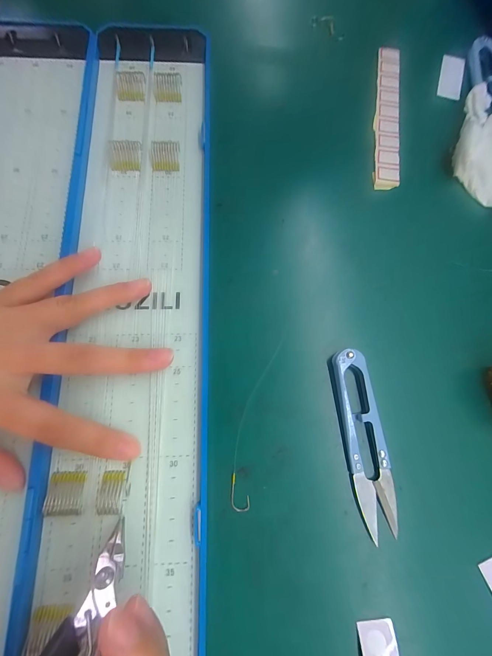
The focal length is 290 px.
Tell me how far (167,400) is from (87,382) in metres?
0.048

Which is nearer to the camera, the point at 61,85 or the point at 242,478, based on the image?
the point at 242,478

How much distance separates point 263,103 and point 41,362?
15.76 inches

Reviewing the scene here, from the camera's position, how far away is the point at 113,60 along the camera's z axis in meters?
0.222

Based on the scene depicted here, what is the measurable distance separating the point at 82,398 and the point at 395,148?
275 millimetres

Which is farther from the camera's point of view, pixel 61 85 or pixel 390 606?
pixel 61 85

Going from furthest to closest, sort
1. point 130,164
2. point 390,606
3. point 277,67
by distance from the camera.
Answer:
point 277,67
point 130,164
point 390,606

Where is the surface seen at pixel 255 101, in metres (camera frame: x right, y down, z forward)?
(0.012, -0.288, 0.366)

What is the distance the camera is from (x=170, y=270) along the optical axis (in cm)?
18.6

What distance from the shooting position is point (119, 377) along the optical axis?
0.168 metres

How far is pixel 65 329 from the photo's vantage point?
0.165 m

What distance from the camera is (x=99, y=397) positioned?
16.6 centimetres

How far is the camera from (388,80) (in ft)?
0.760

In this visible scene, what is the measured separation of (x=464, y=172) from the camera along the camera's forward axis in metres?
0.206

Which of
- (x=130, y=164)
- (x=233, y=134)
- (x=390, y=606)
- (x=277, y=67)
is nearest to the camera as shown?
(x=390, y=606)

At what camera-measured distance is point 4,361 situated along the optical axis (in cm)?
14.0

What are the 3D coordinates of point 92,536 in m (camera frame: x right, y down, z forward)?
(-0.080, 0.109, 0.150)

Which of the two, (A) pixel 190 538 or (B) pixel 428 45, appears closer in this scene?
(A) pixel 190 538

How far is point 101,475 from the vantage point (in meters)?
0.157

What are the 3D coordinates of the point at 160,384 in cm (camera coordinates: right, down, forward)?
(-5.0, 3.3, 16.9)

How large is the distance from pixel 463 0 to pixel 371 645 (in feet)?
1.729

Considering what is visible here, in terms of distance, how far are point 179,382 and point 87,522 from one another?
0.085 meters

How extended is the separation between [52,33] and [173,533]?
1.199ft
